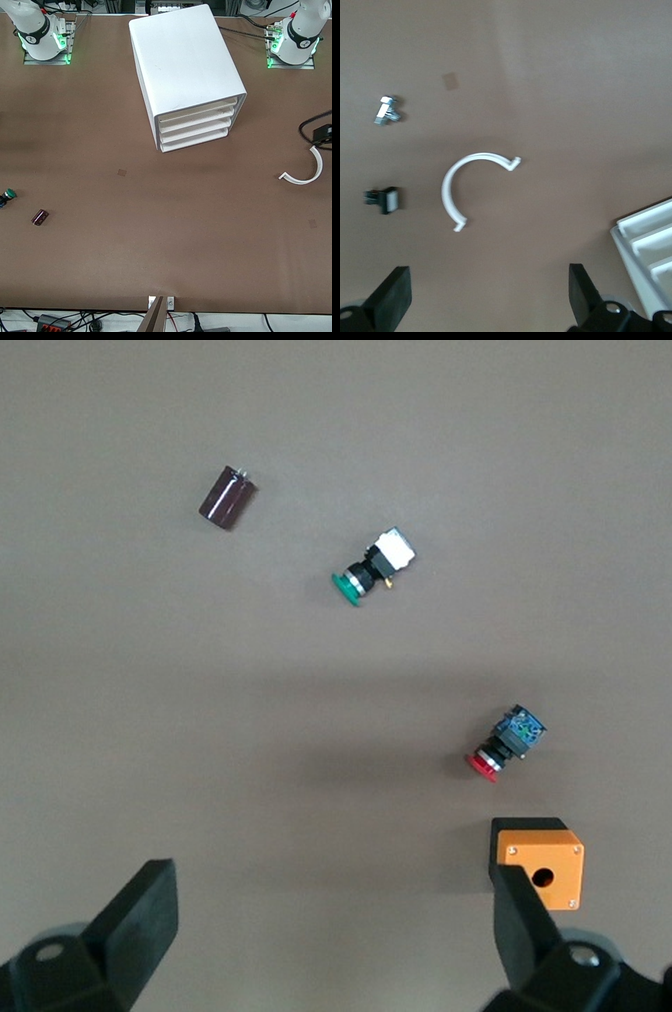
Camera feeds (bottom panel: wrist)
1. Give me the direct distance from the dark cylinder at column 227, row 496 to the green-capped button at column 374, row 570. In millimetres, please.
I'd say 151mm.
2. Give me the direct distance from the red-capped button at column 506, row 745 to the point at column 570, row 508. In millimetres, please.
I'd say 242mm.
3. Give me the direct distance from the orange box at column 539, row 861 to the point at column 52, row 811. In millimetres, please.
I'd say 508mm.
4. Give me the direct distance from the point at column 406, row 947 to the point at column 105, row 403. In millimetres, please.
I'd say 639mm.
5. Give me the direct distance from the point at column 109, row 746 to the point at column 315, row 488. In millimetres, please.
I'd say 337mm.
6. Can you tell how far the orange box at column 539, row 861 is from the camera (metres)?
It's 0.514m away.
